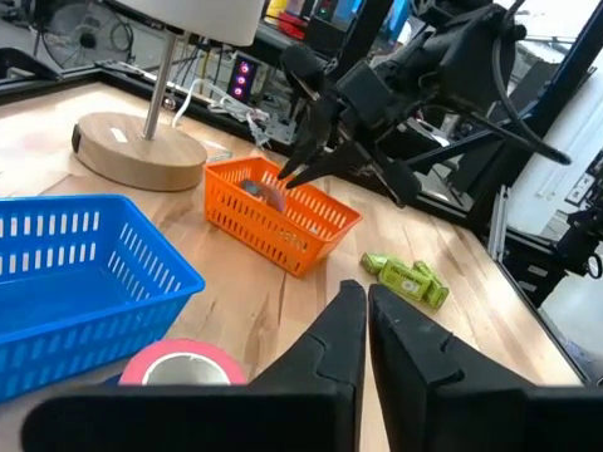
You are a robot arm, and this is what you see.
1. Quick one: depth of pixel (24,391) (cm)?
22.1 cm
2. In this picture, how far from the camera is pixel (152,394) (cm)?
3.6 cm
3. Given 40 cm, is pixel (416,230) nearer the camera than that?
no
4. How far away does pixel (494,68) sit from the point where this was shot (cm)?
32.0 cm
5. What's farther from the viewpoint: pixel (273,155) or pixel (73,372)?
pixel (273,155)
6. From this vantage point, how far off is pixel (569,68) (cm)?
65.0 cm
